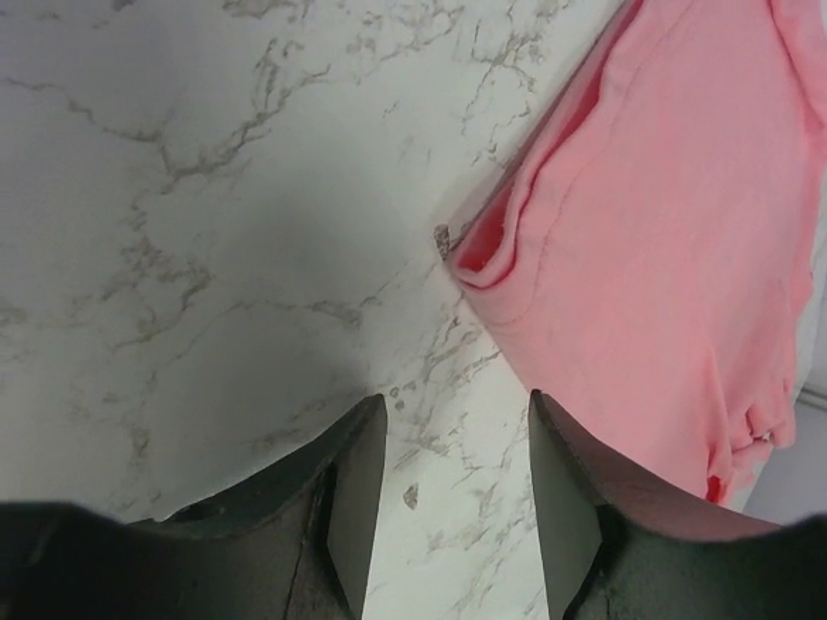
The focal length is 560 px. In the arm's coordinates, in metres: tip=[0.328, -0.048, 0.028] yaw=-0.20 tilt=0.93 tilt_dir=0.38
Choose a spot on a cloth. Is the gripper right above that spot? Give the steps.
Cloth: at (632, 269)
Spot straight below the gripper: (403, 386)
Gap right in the image: about 0.136 m
Gap up in the image: about 0.005 m
Image right, in the arm's axes = (cos(yaw), sin(yaw)) = (cos(-0.20), sin(-0.20)) = (0.980, -0.199)
Image up, in the arm's axes = (-sin(yaw), cos(yaw)) = (0.199, 0.980)
Move = gap right * image right + gap up * image up = 0.136 * (0.980, -0.199) + 0.005 * (0.199, 0.980) = (0.134, -0.022) m
Goal = tip + move = (0.328, -0.048) + (0.134, -0.022) = (0.462, -0.070) m
Length of the move = sqrt(0.134^2 + (-0.022)^2) = 0.136 m
Lined up (within 0.02 m)? 0.136 >= 0.02, so no
